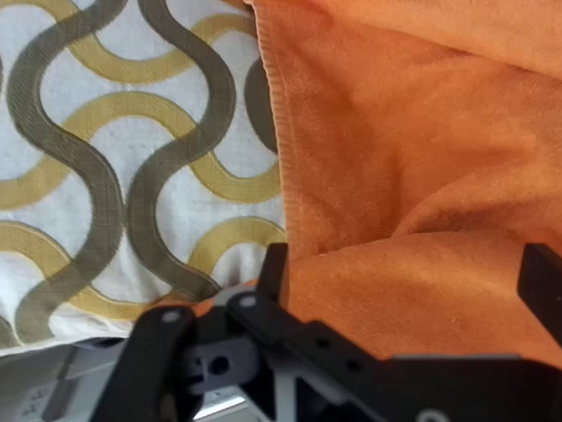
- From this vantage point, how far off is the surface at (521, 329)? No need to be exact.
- 30 centimeters
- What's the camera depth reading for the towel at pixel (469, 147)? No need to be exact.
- 32 centimeters
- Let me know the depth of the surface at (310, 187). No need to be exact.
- 33 centimeters
